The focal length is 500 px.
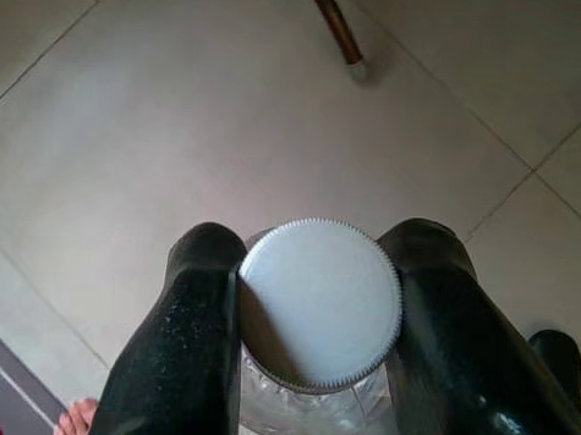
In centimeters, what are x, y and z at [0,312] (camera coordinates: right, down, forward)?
(-39.7, 13.0, 66.3)

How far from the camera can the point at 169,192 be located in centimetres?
65.6

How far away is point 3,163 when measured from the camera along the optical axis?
26.49 inches

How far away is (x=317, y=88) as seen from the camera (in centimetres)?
65.1

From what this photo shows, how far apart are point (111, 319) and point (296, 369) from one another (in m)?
0.636

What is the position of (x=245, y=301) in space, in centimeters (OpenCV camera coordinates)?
(-0.7, 1.3, 7.8)

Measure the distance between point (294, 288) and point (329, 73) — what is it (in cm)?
60.9

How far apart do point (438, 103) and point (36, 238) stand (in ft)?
1.862

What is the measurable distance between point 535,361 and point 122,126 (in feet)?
2.198

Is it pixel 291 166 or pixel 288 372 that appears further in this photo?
pixel 291 166

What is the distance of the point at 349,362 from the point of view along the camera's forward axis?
75 mm

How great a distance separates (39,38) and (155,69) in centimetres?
17.8

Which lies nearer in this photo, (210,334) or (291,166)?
(210,334)

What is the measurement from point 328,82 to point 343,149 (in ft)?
0.299

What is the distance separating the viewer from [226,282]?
74 millimetres

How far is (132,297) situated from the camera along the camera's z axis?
2.142ft

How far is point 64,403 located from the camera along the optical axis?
664mm

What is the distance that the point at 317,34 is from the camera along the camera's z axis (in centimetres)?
65.4

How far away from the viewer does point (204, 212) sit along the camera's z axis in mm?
652

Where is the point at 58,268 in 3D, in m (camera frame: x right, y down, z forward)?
(-0.315, 0.068, 0.659)

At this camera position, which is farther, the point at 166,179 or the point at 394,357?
the point at 166,179
